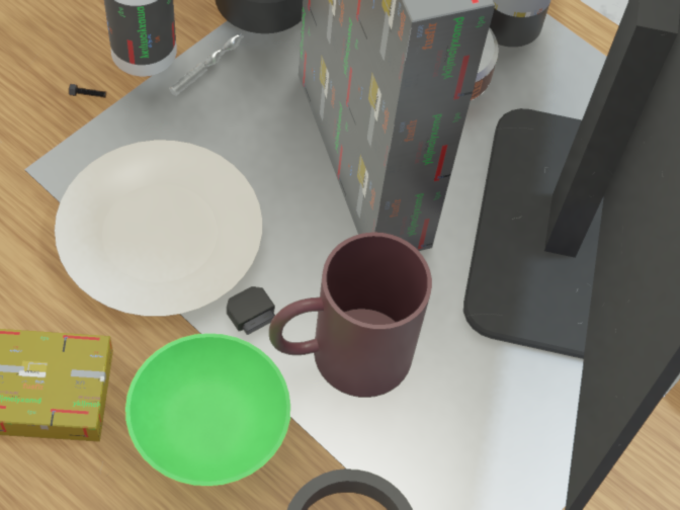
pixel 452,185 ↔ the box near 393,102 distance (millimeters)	225
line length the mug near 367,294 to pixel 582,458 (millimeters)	231
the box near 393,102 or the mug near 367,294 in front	box
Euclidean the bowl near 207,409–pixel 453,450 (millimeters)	181
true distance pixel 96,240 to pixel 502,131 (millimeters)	346
